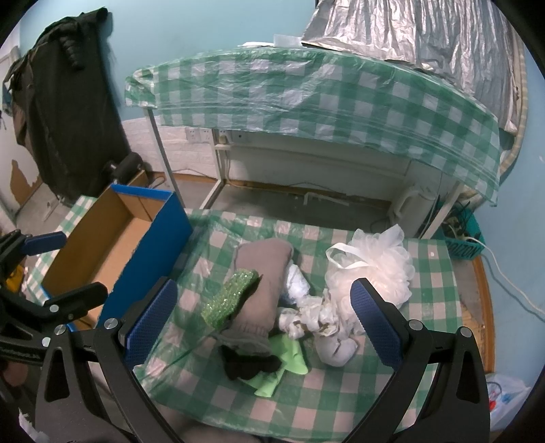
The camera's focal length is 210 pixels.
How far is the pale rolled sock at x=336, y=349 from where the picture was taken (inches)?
That's 9.7 inches.
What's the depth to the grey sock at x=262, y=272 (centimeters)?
About 31.3 centimeters.
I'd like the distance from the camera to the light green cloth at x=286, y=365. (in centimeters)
25.8 centimeters or so.
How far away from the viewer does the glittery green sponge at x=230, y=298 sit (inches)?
About 10.9 inches from the camera.
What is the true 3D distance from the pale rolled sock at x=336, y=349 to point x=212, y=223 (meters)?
Roughly 0.332 meters in a straight line.
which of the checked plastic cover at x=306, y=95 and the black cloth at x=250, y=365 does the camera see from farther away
The checked plastic cover, by depth.
